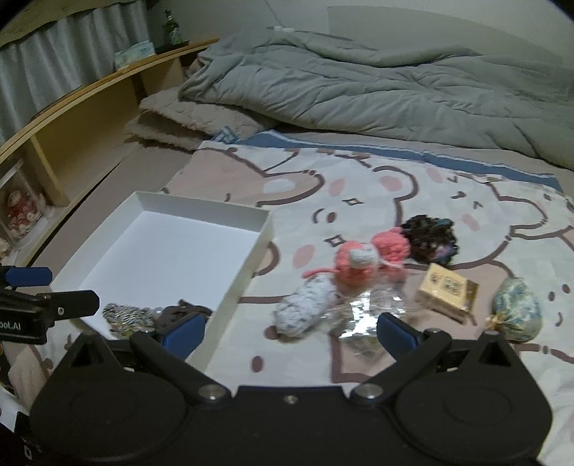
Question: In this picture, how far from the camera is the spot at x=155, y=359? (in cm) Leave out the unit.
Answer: 7

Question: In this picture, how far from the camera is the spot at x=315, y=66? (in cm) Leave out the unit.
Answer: 72

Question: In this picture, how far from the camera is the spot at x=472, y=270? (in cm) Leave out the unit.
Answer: 33

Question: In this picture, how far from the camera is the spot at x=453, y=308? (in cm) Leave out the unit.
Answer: 27

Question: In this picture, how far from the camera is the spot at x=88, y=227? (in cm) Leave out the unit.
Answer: 53

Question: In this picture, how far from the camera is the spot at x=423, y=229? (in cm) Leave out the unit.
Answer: 33

